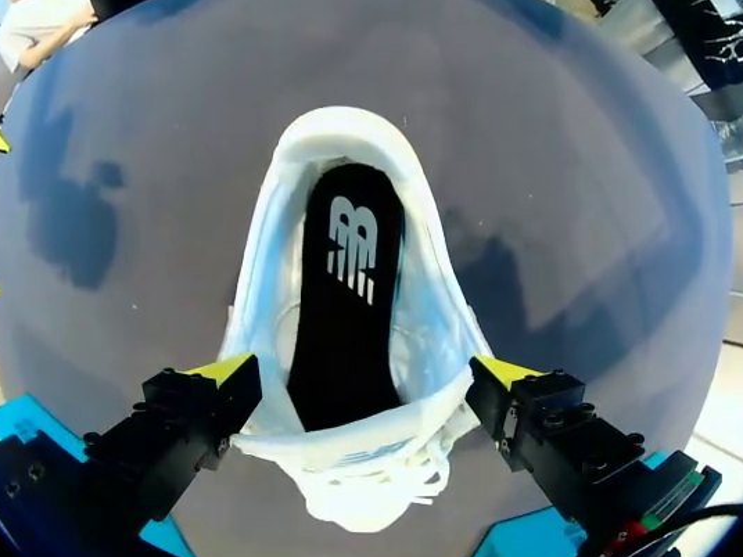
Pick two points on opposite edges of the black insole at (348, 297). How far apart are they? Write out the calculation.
Real size ≈ 5.3 cm
Edges: (301, 296), (393, 298)
Size in the image = √((393 − 301)² + (298 − 296)²) = 92 px
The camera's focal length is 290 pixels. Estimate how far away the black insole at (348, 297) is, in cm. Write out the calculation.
Depth = focal length × real size ÷ size in the image = 290 × 5.3 ÷ 92 = 16.7 cm
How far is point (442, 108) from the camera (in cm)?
21.0
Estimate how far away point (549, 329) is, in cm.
20.7
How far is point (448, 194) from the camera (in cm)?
20.9
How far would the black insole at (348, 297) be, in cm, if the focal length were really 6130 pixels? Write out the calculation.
Depth = focal length × real size ÷ size in the image = 6130 × 5.3 ÷ 92 = 353.1 cm
